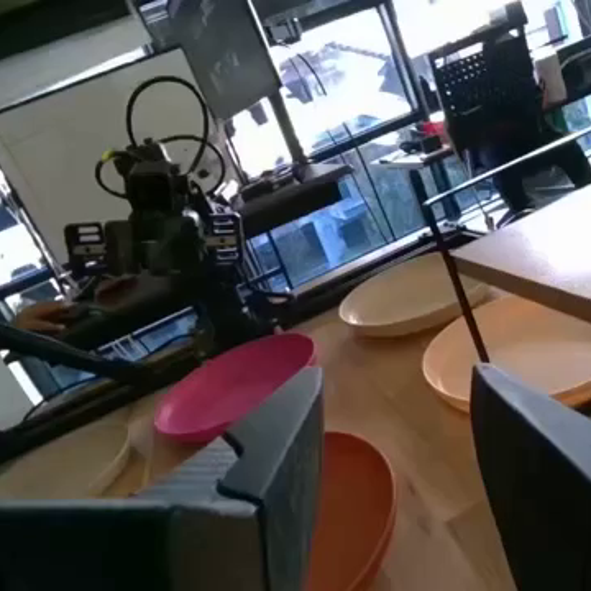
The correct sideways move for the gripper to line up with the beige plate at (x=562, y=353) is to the right.
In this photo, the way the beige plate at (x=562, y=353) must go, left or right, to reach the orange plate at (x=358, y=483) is left.
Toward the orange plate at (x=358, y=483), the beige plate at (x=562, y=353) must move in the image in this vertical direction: down.
